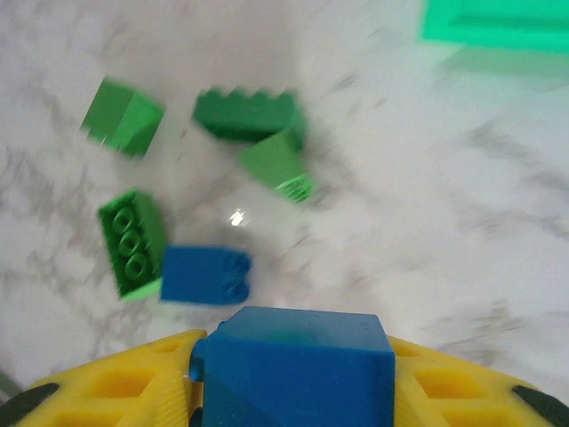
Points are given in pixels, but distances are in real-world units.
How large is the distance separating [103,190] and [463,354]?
0.256m

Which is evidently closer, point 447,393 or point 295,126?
point 447,393

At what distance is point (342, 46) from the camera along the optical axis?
0.734 ft

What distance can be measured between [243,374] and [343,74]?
0.198 metres

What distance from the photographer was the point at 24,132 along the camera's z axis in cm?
29.7

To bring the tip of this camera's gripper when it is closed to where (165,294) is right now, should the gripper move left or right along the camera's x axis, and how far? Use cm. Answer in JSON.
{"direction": "left", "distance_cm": 6.6}

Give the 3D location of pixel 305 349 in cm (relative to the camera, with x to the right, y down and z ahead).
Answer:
(0.4, 2.6, 6.9)

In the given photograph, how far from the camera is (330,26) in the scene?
0.229 meters

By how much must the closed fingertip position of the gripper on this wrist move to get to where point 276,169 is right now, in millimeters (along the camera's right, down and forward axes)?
(-5, -61, 95)

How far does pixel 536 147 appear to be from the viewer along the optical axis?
0.593ft

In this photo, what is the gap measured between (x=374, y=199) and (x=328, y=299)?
6.3 centimetres

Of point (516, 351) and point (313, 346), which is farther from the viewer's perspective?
point (516, 351)

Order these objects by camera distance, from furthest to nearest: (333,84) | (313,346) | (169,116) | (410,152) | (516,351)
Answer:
1. (169,116)
2. (333,84)
3. (410,152)
4. (516,351)
5. (313,346)

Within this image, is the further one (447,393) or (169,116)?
(169,116)

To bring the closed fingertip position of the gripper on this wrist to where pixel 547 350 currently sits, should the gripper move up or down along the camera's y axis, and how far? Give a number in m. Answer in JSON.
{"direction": "down", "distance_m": 0.028}

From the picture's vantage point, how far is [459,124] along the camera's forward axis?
0.194m

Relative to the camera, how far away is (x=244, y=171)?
0.748 feet

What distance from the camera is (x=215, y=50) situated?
0.253 m

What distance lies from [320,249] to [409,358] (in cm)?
13.0

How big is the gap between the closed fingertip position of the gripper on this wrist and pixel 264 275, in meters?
0.119

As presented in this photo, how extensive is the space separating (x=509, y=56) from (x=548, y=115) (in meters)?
0.040

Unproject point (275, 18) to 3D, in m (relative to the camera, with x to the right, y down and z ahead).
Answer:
(-0.006, -0.138, 0.243)

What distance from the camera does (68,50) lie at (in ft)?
0.982

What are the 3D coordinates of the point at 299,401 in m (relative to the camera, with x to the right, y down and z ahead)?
(0.003, 0.036, 0.068)

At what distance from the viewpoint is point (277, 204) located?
0.217 meters

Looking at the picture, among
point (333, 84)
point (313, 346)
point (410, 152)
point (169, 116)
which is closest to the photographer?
point (313, 346)

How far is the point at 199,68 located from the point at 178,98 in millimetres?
27
